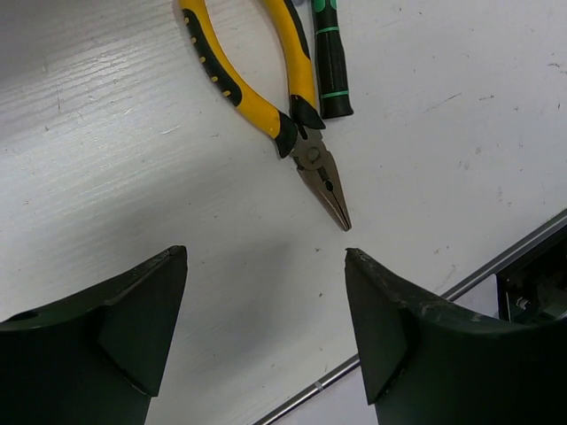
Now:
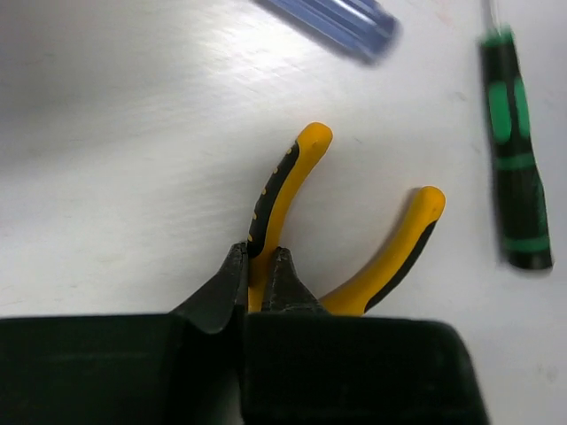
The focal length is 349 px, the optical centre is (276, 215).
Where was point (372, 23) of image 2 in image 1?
out of view
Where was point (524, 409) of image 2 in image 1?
[459, 194]
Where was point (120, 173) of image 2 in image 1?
[173, 50]
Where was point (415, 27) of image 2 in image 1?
out of view
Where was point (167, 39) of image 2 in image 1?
out of view
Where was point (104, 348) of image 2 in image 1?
on the gripper
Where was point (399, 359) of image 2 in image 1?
on the gripper
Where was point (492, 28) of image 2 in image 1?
out of view
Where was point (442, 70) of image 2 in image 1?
out of view
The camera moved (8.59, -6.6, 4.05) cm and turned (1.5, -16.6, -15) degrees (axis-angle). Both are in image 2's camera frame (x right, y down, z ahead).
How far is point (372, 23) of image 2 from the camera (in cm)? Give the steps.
Match in image 1: out of view, so can't triangulate
Depth ≈ 12.5 cm
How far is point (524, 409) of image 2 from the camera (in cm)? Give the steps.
Match in image 1: (459, 194)
Lens distortion: small
Without the rotation = (459, 194) rotated by (-1.5, 16.6, 15) degrees = (613, 274)
Disparity in y = 274 - 409 = -135 px
Pixels from centre = 274 - 215 = 59 px
Depth = (focal length × move down - pixels from centre × move ahead) / disparity = (349 × (-6.6) - 59 × 4.05) / (-135) = (-2303.4 - 238.95) / (-135) = -2542.35 / (-135) = 18.8 cm
